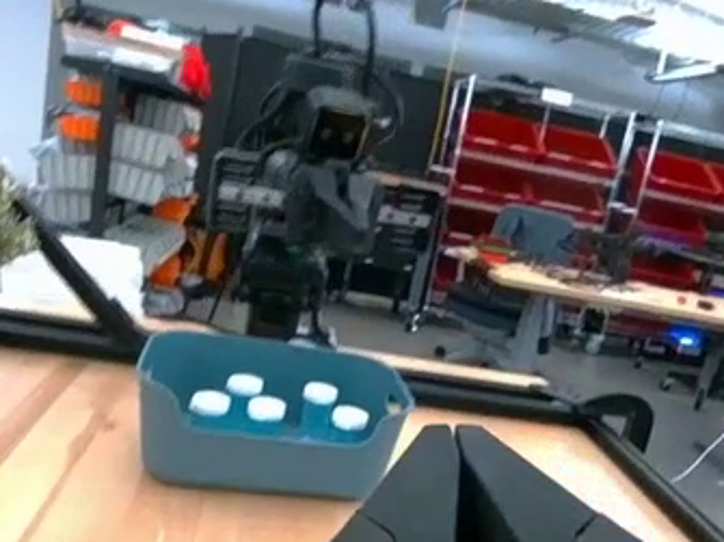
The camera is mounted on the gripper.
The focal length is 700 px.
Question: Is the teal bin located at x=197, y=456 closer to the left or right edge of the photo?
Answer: left

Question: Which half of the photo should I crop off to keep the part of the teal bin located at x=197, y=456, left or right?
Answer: right

